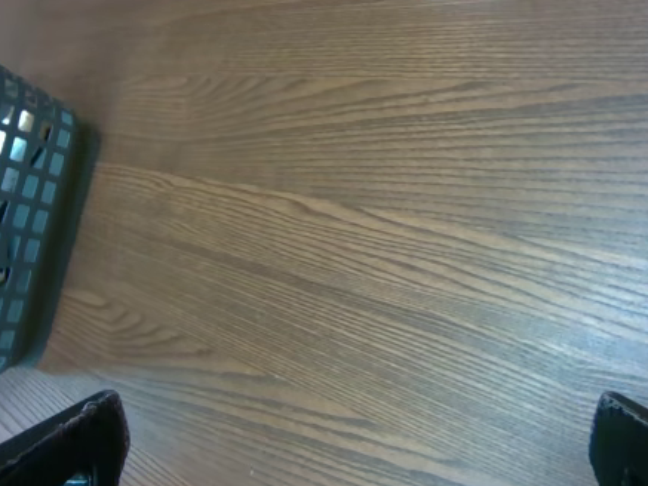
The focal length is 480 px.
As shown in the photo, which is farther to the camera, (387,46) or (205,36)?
(205,36)

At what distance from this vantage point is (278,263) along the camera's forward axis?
455 millimetres

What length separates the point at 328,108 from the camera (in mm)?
464

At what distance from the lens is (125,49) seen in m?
0.70

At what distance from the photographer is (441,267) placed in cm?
36.6

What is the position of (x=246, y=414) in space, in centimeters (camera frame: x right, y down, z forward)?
(-6.8, 15.3, 43.5)

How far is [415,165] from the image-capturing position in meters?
0.40

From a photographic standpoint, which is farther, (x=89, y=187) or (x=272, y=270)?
(x=89, y=187)

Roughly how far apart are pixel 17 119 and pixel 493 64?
52.4cm

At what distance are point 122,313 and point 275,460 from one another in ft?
0.86

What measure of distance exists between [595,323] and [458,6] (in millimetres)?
288

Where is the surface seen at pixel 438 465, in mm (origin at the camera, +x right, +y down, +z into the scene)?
(81, 158, 334)

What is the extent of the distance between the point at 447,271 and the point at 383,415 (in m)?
0.12

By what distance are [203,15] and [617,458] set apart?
0.65 meters

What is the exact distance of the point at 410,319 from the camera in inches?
14.58

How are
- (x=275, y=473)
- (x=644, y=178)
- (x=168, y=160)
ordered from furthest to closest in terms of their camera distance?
(x=168, y=160) > (x=275, y=473) > (x=644, y=178)

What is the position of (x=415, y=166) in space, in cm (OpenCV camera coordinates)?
(7.8, -6.4, 39.8)

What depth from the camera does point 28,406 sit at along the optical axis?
0.62 metres

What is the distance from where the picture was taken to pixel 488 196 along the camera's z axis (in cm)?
35.8

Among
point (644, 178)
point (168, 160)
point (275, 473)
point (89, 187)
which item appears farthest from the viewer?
point (89, 187)

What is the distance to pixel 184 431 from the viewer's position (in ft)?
1.54

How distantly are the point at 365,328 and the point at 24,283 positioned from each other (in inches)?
17.23
